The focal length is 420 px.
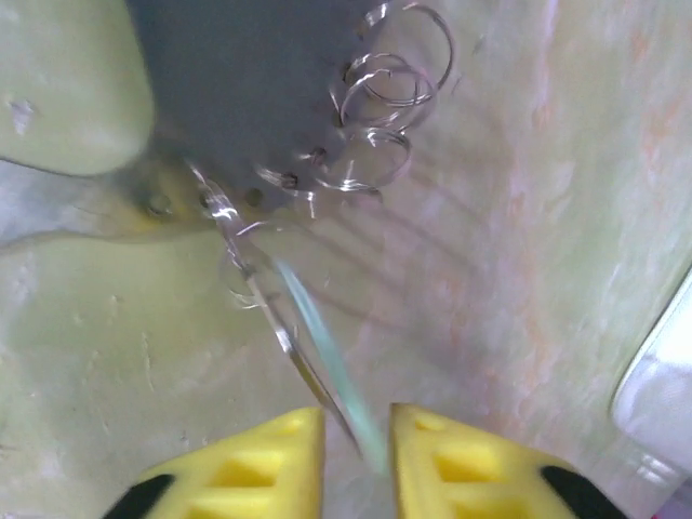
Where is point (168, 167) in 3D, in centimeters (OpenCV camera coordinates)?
(-3.6, -1.9, 8.4)

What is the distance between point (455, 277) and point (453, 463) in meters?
0.082

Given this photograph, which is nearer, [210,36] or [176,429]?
[210,36]

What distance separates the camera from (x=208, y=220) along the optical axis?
92 millimetres

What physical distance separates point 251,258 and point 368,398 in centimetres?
7.0

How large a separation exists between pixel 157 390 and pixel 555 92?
0.150 m

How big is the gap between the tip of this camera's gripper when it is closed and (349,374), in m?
0.041

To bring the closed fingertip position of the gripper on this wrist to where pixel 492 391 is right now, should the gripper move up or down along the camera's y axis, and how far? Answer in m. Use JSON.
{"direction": "down", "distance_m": 0.023}

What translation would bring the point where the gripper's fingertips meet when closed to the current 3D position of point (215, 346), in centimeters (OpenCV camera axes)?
(-3.5, -1.5, 1.1)

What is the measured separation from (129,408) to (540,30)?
154 mm

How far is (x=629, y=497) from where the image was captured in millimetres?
426

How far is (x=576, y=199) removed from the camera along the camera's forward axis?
0.172 meters

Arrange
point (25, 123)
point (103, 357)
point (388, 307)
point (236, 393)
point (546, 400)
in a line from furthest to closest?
point (546, 400)
point (388, 307)
point (236, 393)
point (103, 357)
point (25, 123)

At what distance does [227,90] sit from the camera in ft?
0.277

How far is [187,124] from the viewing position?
3.26 inches

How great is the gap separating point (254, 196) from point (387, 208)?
39mm

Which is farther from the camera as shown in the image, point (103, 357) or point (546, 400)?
point (546, 400)

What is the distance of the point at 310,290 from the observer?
11.4cm

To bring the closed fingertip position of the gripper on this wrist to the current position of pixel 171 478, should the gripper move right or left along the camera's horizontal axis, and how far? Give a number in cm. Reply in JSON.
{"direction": "left", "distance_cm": 2.9}

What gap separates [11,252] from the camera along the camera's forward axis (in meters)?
0.074

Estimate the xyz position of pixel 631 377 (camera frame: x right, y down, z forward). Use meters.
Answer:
(0.186, 0.077, 0.274)

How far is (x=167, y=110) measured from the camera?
8.0 centimetres

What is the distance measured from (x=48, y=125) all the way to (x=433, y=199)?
9.5 cm

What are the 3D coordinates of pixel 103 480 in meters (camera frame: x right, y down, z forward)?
(-0.059, 0.053, 0.100)

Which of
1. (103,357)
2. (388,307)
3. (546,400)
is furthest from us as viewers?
(546,400)

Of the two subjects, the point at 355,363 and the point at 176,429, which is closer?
the point at 176,429

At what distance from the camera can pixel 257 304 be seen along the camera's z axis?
106mm
